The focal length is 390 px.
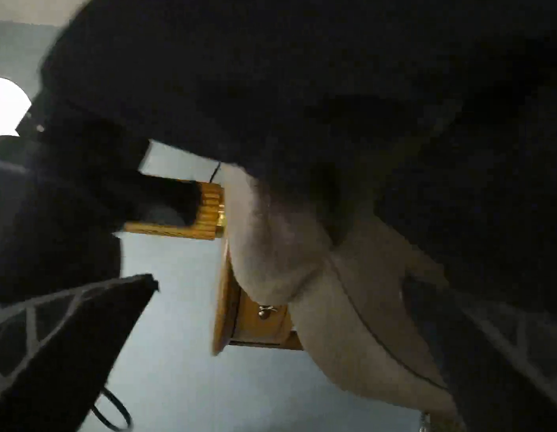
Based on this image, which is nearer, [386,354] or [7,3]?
[386,354]

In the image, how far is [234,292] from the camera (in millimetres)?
587

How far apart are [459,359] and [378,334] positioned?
0.17 m

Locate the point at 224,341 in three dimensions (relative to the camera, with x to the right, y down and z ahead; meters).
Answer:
(-0.090, 0.212, 0.655)

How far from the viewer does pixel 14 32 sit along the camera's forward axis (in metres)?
1.29

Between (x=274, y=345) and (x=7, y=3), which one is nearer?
(x=274, y=345)

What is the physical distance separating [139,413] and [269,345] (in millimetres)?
488

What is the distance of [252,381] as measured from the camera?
3.425 feet

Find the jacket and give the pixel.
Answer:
(430, 14)

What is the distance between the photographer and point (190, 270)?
3.630 ft

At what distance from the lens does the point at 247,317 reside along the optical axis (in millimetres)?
629

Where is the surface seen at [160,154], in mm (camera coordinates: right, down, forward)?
(-384, -195, 1221)

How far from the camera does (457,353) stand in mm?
90

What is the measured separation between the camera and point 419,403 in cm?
26.5

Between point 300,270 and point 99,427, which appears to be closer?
point 300,270

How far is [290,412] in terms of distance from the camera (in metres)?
1.03

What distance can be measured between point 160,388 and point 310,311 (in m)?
0.85

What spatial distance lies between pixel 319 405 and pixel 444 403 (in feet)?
2.93
